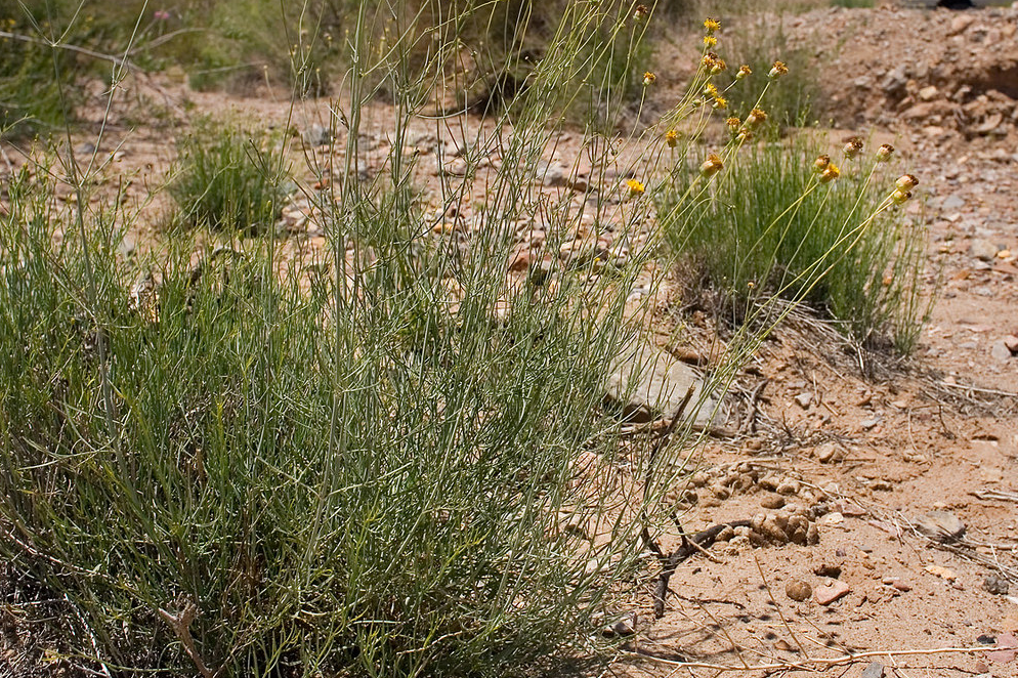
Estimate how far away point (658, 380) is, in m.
3.514
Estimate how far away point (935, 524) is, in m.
3.137
